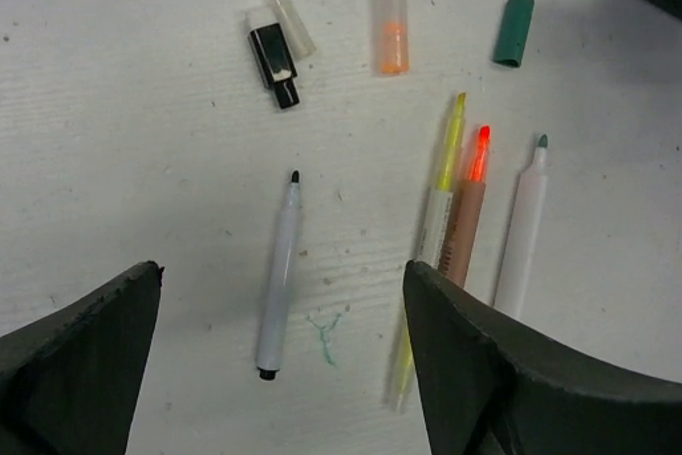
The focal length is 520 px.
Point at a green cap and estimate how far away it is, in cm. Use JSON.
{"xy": [508, 53], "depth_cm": 23.3}
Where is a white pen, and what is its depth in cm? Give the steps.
Pixel: (270, 357)
Opposite edges: (265, 380), (297, 171)
Size in the image = √((297 - 265)² + (380 - 171)²) = 211 px
Real size ≈ 8.8 cm
Distance from the camera = focal length · real size / size in the image = 520 · 8.8 / 211 = 21.7 cm
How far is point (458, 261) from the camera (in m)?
0.229
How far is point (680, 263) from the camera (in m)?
0.265
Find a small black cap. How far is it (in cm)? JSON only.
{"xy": [284, 89], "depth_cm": 21.1}
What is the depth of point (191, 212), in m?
0.213
